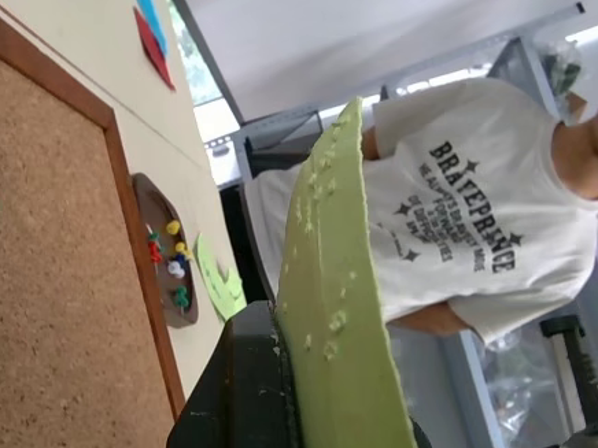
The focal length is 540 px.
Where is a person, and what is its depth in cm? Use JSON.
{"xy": [472, 222], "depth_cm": 90.4}
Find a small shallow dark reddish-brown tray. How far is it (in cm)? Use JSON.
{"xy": [161, 239], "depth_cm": 35.3}
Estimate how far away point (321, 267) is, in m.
0.07
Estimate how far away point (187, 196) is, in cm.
48.1
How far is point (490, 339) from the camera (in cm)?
99.0
